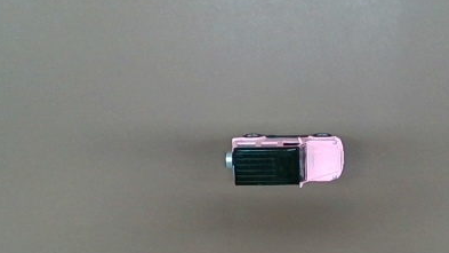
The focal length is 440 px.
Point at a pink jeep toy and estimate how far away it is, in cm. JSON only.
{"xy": [299, 160], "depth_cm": 47.2}
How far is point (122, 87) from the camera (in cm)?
51.5
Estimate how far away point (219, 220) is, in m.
0.540
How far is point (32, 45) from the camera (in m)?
0.510
